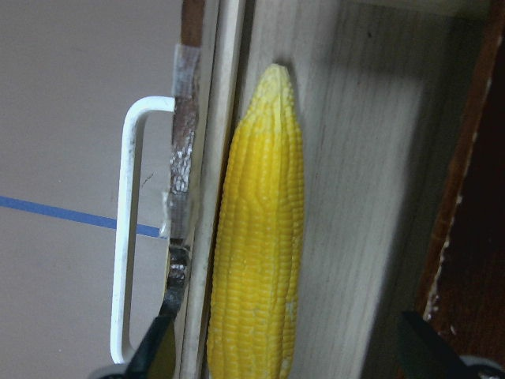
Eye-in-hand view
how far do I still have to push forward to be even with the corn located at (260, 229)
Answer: 5 millimetres
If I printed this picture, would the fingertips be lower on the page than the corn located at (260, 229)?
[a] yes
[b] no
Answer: a
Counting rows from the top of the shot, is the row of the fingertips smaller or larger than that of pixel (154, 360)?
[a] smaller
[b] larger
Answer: a
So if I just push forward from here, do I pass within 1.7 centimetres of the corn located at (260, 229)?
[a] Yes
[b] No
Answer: b
